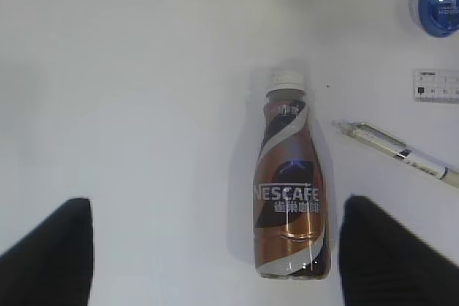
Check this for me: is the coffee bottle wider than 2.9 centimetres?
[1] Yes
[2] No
1

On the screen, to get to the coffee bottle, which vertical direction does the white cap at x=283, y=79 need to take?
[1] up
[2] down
2

